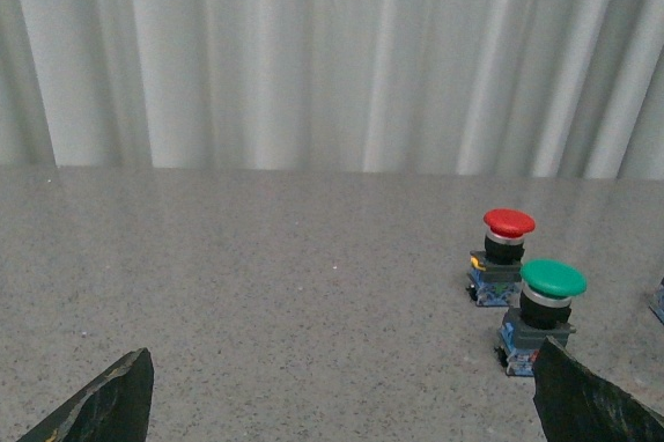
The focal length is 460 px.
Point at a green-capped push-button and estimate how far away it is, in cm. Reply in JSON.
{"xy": [554, 279], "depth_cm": 28.3}
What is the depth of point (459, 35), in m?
0.610
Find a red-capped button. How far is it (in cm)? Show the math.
Location: (510, 223)
Opposite edges: (486, 223), (535, 223)
Apparent size = 535 - 486 = 49 px
True size ≈ 3.7 cm
Distance from the camera = focal length * true size / apparent size = 460 * 3.7 / 49 = 34.7 cm
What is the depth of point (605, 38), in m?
0.598
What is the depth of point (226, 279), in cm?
41.9
